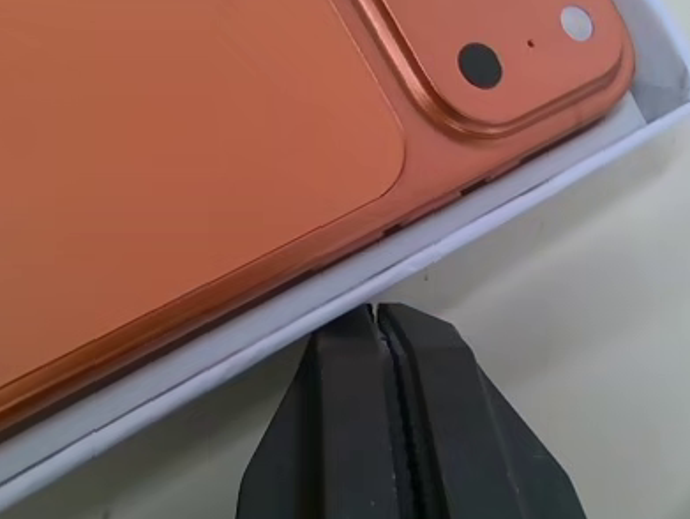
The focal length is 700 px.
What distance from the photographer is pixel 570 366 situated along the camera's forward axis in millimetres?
121

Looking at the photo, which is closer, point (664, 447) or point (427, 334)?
point (427, 334)

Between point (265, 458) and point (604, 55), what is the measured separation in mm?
81

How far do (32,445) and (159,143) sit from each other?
38 millimetres

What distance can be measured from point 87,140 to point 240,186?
0.73 inches

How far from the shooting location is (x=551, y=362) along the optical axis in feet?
0.39

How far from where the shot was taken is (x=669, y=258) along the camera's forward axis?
13.6 cm

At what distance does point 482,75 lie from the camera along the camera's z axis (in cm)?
9.9

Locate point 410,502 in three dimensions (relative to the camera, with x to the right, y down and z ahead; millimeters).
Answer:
(6, 21, 61)

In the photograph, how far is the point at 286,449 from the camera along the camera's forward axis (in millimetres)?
67

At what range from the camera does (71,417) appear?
0.255 feet

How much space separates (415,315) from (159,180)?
0.04 metres

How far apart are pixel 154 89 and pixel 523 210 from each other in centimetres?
5.4

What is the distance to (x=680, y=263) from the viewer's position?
13.7 cm

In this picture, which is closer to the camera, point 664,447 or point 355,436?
point 355,436

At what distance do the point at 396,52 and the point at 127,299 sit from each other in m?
0.05

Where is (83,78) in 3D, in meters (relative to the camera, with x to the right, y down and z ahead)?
(-0.031, -0.022, 0.082)

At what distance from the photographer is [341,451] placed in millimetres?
63

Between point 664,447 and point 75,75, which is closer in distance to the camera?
point 75,75

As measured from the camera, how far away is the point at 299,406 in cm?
7.2

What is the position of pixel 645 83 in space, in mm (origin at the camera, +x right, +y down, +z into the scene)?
(52, -30, 123)
